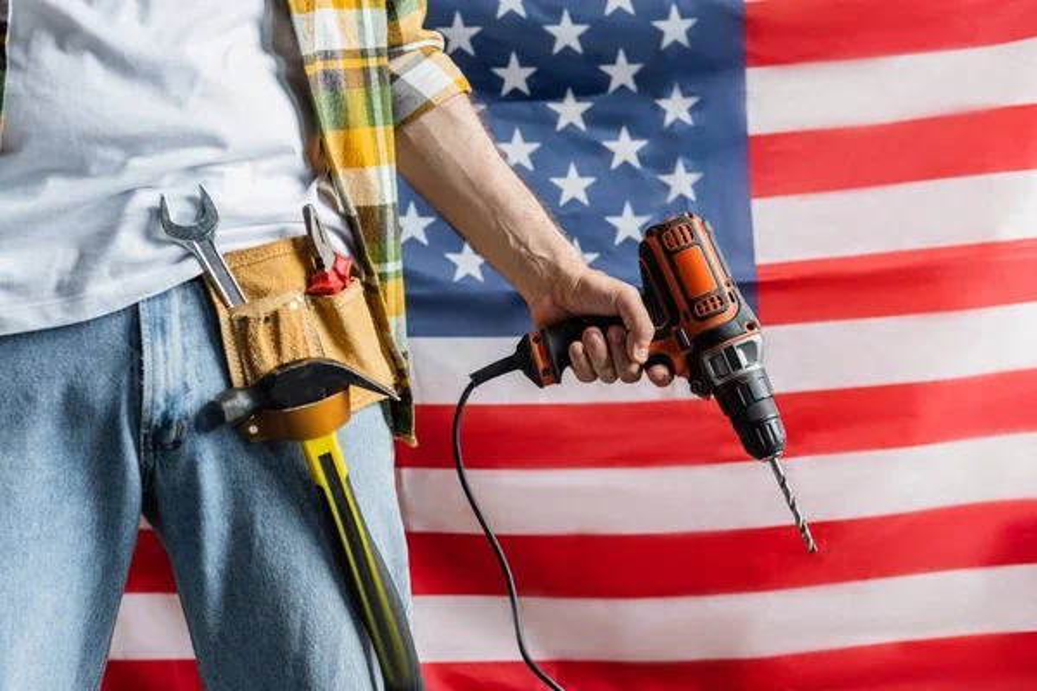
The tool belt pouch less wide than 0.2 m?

yes

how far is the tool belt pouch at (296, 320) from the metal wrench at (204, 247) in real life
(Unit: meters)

0.09 m

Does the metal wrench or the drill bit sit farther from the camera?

the drill bit

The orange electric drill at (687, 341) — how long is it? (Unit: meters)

0.28 m

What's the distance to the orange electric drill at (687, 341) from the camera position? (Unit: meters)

1.40 m

